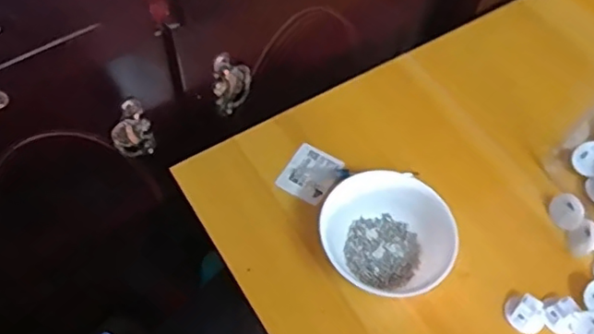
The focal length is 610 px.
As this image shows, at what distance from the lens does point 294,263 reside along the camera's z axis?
1.818 feet

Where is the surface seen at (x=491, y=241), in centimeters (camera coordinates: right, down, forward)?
(18.5, 7.1, 59.7)

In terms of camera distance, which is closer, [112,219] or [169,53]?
[169,53]

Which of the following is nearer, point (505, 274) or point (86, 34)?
point (86, 34)

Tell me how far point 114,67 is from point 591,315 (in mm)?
441

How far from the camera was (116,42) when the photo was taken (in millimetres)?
480

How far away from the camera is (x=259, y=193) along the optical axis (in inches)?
23.12

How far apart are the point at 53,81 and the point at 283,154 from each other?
23.4 cm

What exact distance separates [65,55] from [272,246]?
0.804ft

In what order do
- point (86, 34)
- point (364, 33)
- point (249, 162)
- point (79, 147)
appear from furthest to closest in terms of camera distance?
1. point (364, 33)
2. point (249, 162)
3. point (79, 147)
4. point (86, 34)

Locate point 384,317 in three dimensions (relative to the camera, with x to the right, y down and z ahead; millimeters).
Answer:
(75, 130, 528)

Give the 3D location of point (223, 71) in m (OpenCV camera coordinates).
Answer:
(-0.071, -0.092, 0.589)

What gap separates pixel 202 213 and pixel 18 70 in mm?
210

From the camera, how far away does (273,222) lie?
575 mm

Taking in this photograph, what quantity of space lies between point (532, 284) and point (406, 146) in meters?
0.18

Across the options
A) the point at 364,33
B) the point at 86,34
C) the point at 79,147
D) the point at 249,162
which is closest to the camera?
the point at 86,34

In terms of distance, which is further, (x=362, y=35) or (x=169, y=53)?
(x=362, y=35)

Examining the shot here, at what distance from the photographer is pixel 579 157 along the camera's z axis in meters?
0.60

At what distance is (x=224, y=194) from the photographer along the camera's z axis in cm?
58.2

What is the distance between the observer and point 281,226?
57.3 cm

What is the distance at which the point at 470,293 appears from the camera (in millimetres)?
541

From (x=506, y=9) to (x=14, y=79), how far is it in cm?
54.5

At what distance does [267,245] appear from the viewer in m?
0.56
